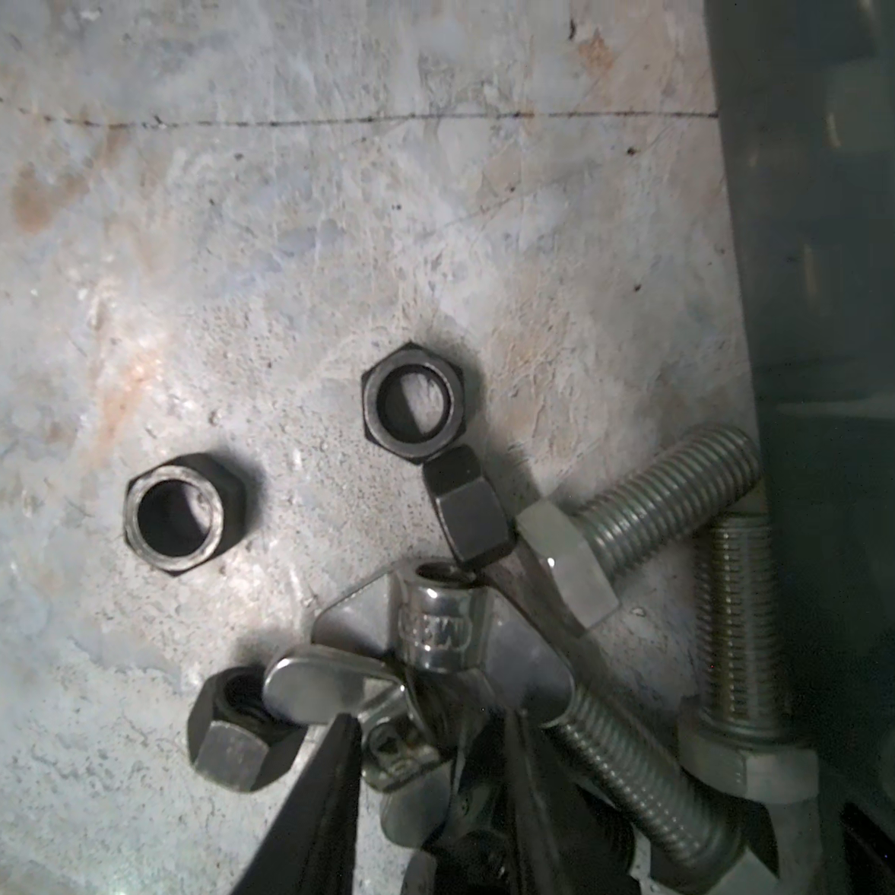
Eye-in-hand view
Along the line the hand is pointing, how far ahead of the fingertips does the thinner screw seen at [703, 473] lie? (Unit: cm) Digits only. 2.6
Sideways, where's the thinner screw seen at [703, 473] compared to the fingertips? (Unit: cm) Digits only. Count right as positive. 5.6
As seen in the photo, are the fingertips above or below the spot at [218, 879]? above
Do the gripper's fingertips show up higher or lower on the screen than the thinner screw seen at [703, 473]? lower
